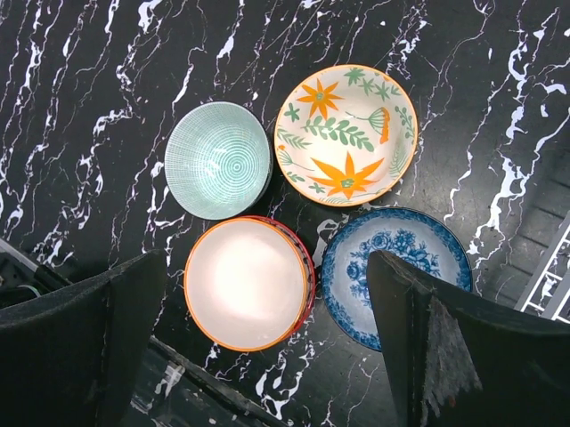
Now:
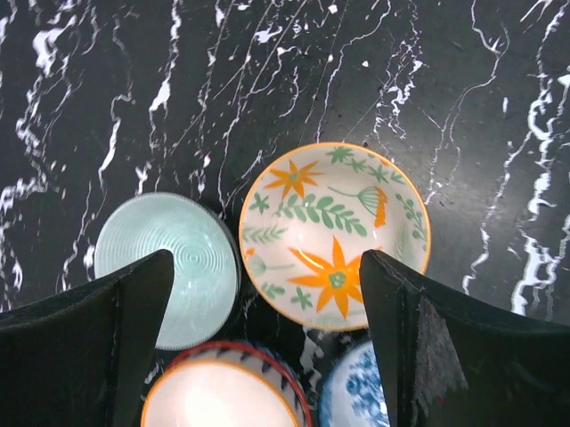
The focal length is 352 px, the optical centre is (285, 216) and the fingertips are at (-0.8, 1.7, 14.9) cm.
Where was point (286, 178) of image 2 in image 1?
[313, 96]
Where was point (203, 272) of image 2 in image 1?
[243, 177]
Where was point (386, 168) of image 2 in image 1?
[387, 84]
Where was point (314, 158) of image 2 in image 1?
[336, 80]
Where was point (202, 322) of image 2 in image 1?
[239, 205]
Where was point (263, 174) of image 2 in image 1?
[296, 89]
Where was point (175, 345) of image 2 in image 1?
[216, 218]
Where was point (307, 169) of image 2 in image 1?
[330, 90]
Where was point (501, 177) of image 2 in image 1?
[485, 109]
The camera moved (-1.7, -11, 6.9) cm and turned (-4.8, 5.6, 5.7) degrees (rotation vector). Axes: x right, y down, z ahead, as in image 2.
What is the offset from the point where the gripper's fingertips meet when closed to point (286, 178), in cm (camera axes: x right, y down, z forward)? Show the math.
In image 1: (313, 96)
Lens distortion: small
Without the rotation = (313, 96) rotated by (4.8, -5.6, -5.7) degrees = (265, 62)
Disparity in y = 62 - 178 = -116 px
Pixels from centre = 62 - 216 = -154 px
Depth = (focal length × move down - pixels from centre × move ahead) / disparity = (352 × (-11) - (-154) × 6.9) / (-116) = (-3872 - (-1062.6)) / (-116) = -2809.4 / (-116) = 24.2 cm
Right of the camera = (x - centre x) × depth / focal length = (286 - 285) × 24.2 / 352 = 0.1 cm
Down from the camera = (y - centre y) × depth / focal length = (178 - 216) × 24.2 / 352 = -2.6 cm
From the fingertips = (right, down, depth) - fingertips = (0.1, -2.6, 24.2) - (-0.8, 1.7, 14.9) = (0.9, -4.3, 9.3) cm
If I closed now, would that point be between the fingertips? no
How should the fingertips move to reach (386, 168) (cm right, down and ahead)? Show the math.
In image 1: (387, 84)
Lens distortion: small
Without the rotation = (387, 84) rotated by (4.8, -5.6, -5.7) degrees = (339, 44)
Disparity in y = 44 - 168 = -124 px
Pixels from centre = 44 - 216 = -172 px
Depth = (focal length × move down - pixels from centre × move ahead) / disparity = (352 × (-11) - (-172) × 6.9) / (-124) = (-3872 - (-1186.8)) / (-124) = -2685.2 / (-124) = 21.7 cm
Right of the camera = (x - centre x) × depth / focal length = (386 - 285) × 21.7 / 352 = 6.2 cm
Down from the camera = (y - centre y) × depth / focal length = (168 - 216) × 21.7 / 352 = -3.0 cm
From the fingertips = (right, down, depth) - fingertips = (6.2, -3.0, 21.7) - (-0.8, 1.7, 14.9) = (7.0, -4.7, 6.8) cm
If I closed now, would that point be between the fingertips? no
